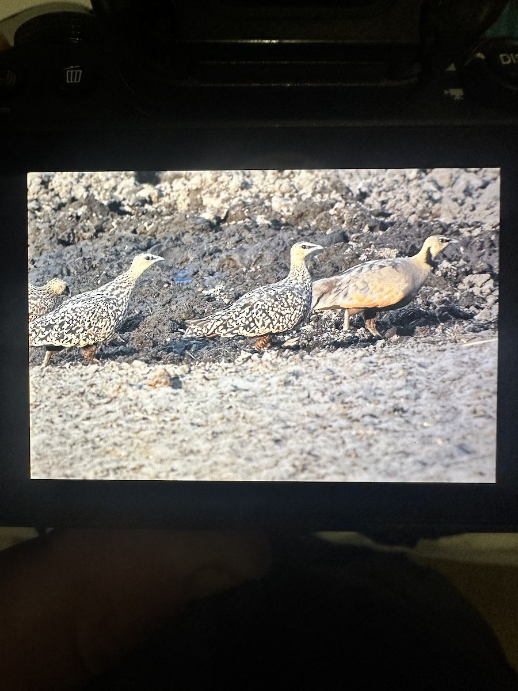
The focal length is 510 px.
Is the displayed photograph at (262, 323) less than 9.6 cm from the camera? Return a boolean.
True
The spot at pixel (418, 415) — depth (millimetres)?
About 69 mm.
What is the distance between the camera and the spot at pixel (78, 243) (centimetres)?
About 6.9 cm.
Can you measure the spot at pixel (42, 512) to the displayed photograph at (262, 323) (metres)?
About 0.040 m.
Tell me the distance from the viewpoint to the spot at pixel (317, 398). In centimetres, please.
About 6.9 cm.
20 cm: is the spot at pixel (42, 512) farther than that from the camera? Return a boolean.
False
